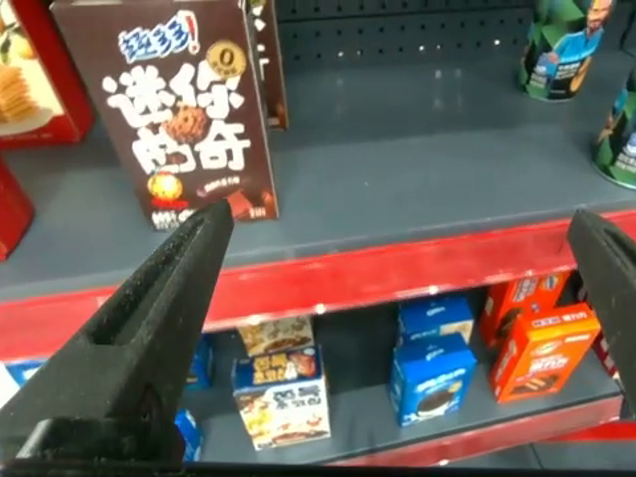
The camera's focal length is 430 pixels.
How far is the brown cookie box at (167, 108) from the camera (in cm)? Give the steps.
Actual span: about 9.4 cm
Opposite edges: (101, 117), (261, 97)
Span in pixels = sqrt((261 - 101)^2 + (117 - 97)^2) = 161 px
Depth = focal length * actual span / span in pixels = 430 * 9.4 / 161 = 25.1 cm
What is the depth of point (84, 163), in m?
0.370
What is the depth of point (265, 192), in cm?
30.7
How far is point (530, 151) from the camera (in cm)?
39.4
